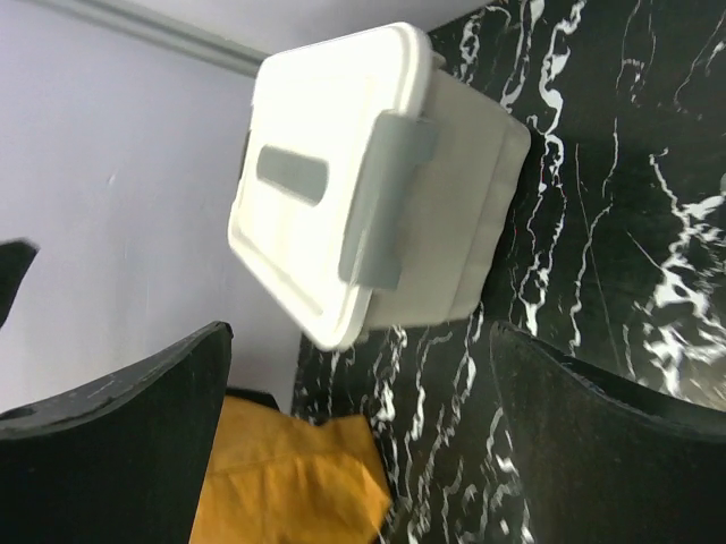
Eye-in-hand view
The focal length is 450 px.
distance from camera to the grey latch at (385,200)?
26.6 centimetres, roughly.

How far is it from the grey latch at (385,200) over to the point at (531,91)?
Around 19.1 centimetres, point to point.

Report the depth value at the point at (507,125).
About 32.9 centimetres from the camera.

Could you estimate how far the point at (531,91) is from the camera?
Depth: 36.3 centimetres.

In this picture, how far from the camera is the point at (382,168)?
Somewhere near 26.2 centimetres.

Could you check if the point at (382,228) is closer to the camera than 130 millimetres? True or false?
False.

